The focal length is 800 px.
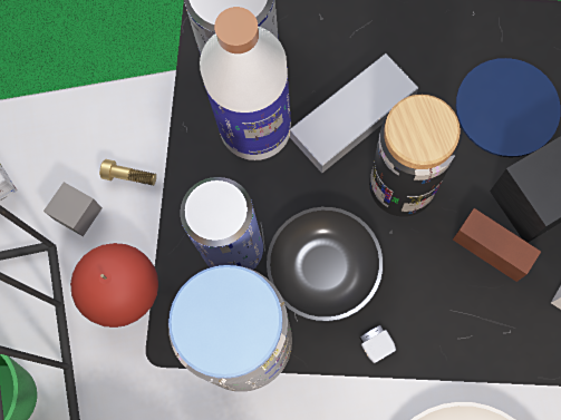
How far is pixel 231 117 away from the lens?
649mm

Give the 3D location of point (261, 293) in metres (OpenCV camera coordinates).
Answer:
(-0.013, 0.058, 0.562)

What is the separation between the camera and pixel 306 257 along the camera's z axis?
714mm

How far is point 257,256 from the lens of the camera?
68.8cm

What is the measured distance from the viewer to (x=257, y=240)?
654mm

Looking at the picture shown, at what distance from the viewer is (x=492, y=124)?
2.428 feet

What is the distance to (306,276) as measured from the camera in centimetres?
70.9

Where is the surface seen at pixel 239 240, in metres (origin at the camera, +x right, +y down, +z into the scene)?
(-0.030, 0.022, 0.595)

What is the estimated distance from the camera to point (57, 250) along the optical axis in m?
0.73

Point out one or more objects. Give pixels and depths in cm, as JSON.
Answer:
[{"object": "block", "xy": [351, 113], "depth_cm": 72.8}]

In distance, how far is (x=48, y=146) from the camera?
0.76 metres
